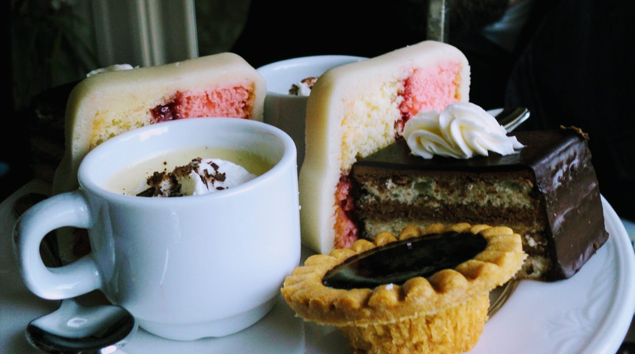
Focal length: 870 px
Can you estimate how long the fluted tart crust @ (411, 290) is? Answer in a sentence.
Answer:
It's about 6.2 centimetres long.
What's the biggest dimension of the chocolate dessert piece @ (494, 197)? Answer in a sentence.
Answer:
It's 7.8 centimetres long.
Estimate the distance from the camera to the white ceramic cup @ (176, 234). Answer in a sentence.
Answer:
The white ceramic cup @ (176, 234) sits about 22.4 centimetres away.
